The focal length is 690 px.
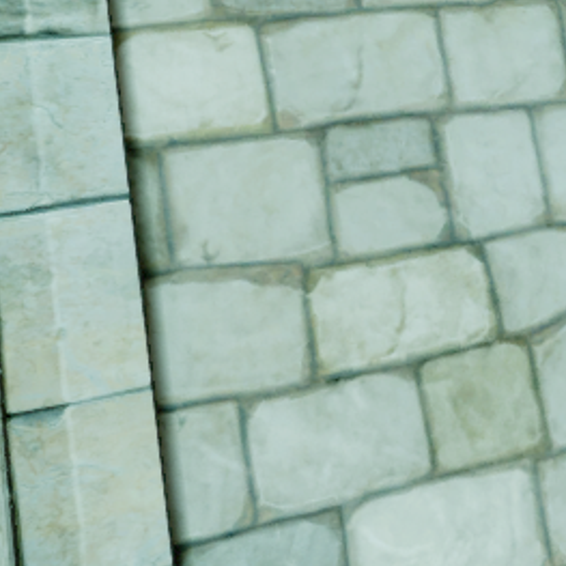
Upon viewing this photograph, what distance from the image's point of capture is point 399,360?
1.93 meters

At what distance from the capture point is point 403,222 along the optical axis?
1.92m

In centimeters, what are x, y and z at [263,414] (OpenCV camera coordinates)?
(-4, 32, 191)

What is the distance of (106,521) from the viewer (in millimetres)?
1792

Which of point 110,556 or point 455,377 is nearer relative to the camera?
point 110,556

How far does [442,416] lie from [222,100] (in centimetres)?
106

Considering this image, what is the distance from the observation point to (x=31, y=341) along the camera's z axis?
5.79 feet

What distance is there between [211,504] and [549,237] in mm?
1173

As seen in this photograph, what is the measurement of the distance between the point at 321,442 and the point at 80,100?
1.07 meters

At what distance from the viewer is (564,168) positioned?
6.46ft

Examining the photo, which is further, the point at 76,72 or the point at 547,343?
the point at 547,343

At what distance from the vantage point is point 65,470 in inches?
70.1

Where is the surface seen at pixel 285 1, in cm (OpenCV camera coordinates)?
(1, -81, 188)

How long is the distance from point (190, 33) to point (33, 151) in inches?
20.0

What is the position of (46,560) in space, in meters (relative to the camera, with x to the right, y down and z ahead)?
(-0.51, 0.60, 1.78)

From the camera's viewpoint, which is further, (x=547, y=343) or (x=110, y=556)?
(x=547, y=343)

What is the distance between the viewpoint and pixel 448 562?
1.96 metres

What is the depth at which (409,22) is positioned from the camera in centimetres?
191

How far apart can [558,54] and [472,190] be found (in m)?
0.53

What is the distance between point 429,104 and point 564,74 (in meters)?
0.46

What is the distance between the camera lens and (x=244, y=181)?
1.88m
